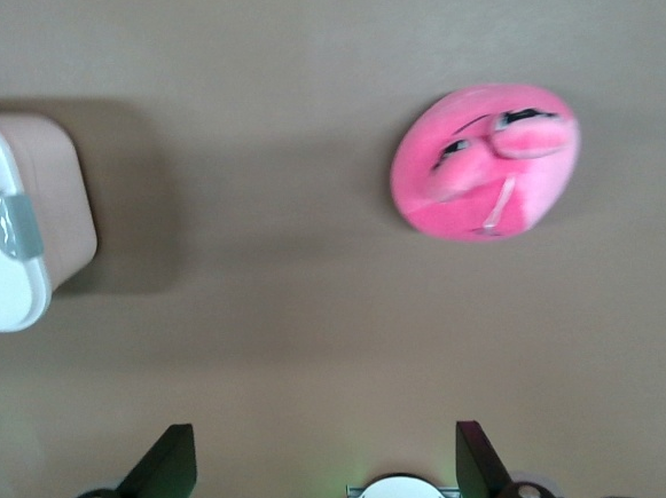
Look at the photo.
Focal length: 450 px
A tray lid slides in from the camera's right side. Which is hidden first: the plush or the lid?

the plush

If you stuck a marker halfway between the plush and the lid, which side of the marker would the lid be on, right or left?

left

